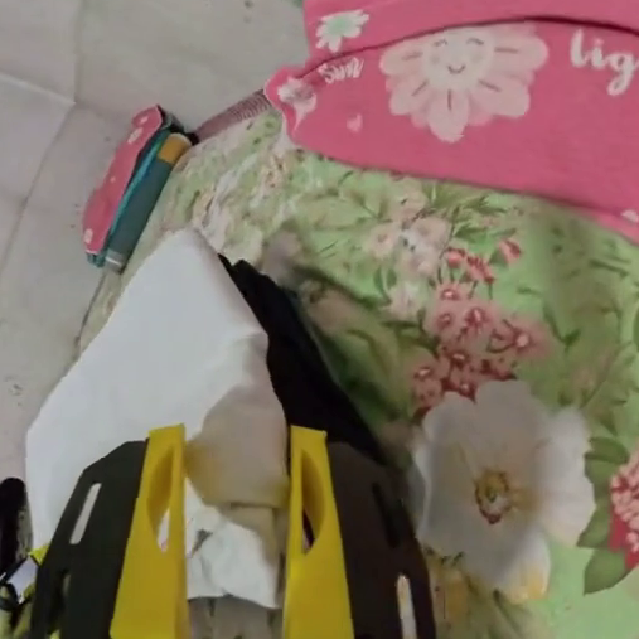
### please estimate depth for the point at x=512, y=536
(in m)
0.115 meters.

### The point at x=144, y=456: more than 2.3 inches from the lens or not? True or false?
True.

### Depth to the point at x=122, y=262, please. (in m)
0.798 meters.

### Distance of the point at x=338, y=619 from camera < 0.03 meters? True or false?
False.

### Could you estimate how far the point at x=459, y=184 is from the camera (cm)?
22.2 centimeters.

